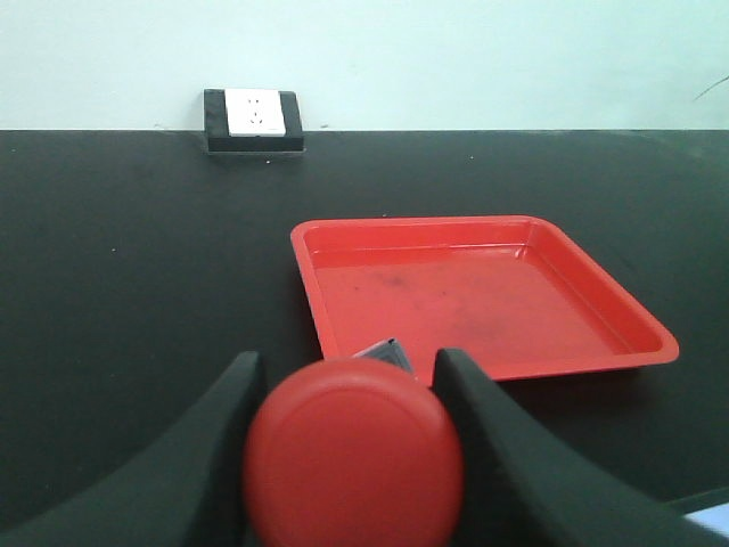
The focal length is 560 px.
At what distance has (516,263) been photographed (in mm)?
672

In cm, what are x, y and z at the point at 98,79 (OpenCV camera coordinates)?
(-38.0, -25.1, 84.1)

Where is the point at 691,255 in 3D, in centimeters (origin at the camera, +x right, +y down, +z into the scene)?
(44.0, 1.0, 74.0)

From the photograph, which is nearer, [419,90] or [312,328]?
[312,328]

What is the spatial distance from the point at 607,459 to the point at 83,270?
50.7cm

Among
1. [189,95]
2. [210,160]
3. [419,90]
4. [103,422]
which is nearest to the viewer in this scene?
[103,422]

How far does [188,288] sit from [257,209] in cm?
18.7

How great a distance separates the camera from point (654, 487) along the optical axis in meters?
0.424

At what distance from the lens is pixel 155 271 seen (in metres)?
0.581

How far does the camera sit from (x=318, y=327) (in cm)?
48.1

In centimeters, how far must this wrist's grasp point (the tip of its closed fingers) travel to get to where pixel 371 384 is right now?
2.4

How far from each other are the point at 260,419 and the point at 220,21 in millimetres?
854

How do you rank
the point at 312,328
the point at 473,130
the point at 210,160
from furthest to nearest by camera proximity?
the point at 473,130 > the point at 210,160 > the point at 312,328

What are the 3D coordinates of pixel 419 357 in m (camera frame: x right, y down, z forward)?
(0.059, 0.099, 0.509)

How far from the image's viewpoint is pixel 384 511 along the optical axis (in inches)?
3.56

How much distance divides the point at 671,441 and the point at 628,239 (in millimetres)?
358

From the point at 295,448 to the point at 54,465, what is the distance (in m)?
0.367

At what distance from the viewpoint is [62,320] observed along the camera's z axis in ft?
1.650

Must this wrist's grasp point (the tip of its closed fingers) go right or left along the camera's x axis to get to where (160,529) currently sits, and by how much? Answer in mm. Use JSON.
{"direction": "left", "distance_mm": 21}

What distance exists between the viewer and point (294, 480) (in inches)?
3.62

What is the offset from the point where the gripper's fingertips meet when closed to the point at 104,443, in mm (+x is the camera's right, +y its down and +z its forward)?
(-177, 109, 281)

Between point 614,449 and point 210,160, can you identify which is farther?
point 210,160

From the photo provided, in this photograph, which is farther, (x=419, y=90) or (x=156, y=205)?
(x=419, y=90)

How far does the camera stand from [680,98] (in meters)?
1.191

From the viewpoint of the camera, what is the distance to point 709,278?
69.4 cm

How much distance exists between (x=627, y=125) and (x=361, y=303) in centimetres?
89.1

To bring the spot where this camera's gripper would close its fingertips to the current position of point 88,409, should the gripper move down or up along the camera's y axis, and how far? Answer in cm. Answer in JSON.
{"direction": "down", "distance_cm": 9.1}
